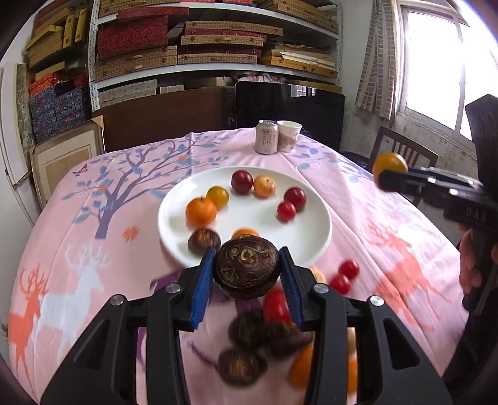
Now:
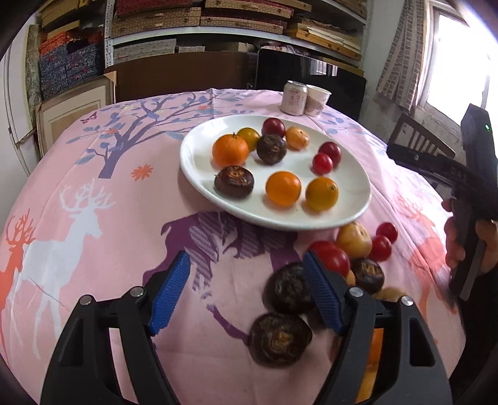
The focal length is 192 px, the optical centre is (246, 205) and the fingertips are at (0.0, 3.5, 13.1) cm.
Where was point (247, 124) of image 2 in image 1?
[217, 180]
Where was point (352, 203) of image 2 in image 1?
[312, 247]
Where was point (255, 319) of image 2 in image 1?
[221, 353]
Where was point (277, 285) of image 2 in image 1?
[236, 327]
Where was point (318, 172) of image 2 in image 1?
[282, 219]
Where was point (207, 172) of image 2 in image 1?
[182, 232]
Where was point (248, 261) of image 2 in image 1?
[217, 307]
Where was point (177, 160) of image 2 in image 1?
[156, 224]
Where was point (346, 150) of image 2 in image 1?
[312, 191]
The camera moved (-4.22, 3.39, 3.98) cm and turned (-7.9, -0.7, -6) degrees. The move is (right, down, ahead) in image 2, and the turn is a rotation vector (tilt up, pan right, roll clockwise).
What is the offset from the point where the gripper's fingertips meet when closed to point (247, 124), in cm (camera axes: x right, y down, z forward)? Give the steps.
Same point in image 1: (217, 180)
Lens distortion: too large to triangulate
Depth by eye ~ 31.8 cm
Right of the camera ~ 0.2 cm
Down from the camera ~ -14.3 cm
Offset = (right, down, depth) - fingertips = (0.2, -14.3, 31.8) - (0.0, 3.5, 13.1) = (0.2, -17.8, 18.7) cm
Between the fingers? no
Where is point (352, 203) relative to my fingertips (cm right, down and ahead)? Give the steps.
Same point in image 1: (312, 247)
Lens distortion: too large to triangulate
Depth by eye ~ 20.7 cm
Right of the camera ~ 12.9 cm
Down from the camera ~ -0.2 cm
Offset = (right, down, depth) - fingertips = (12.9, -0.2, 20.7) - (0.0, 3.5, 13.1) = (12.9, -3.7, 7.6) cm
Between the fingers? no
